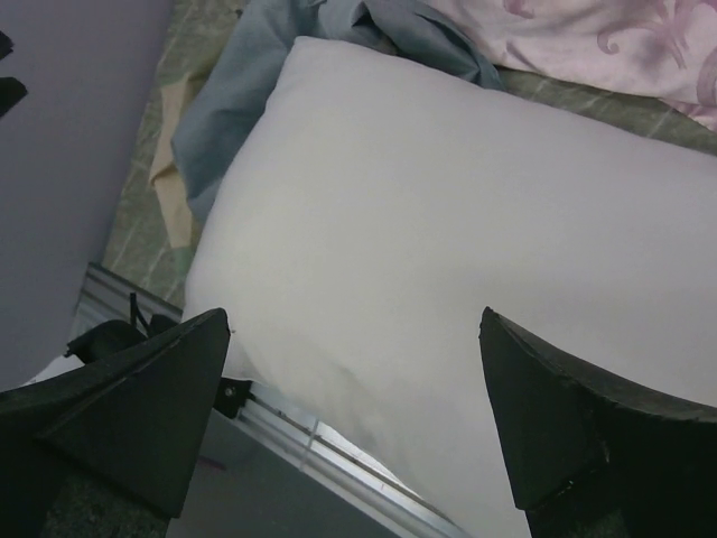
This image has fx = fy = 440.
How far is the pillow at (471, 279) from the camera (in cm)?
27.7
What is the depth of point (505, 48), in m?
0.408
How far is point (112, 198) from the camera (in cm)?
72.3
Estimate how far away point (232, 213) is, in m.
0.322
